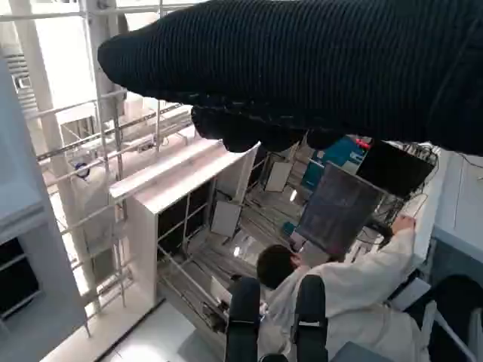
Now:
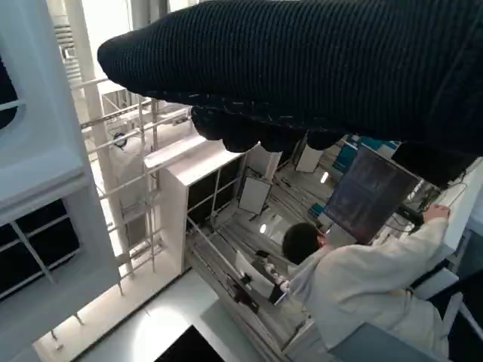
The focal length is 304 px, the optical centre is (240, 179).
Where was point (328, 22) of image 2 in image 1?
on the gripper
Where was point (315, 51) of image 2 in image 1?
on the gripper
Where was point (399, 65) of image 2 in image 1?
on the gripper
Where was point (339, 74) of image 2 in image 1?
on the gripper
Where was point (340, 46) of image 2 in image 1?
on the gripper
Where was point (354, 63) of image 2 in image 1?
on the gripper
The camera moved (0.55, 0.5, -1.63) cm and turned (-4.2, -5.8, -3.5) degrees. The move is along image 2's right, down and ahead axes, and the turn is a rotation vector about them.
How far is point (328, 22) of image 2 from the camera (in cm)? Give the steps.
Same point in image 1: it moves with the camera, so can't triangulate
Depth ≈ 5.7 cm
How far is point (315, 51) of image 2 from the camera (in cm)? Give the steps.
Same point in image 1: it moves with the camera, so can't triangulate
Depth ≈ 5.9 cm
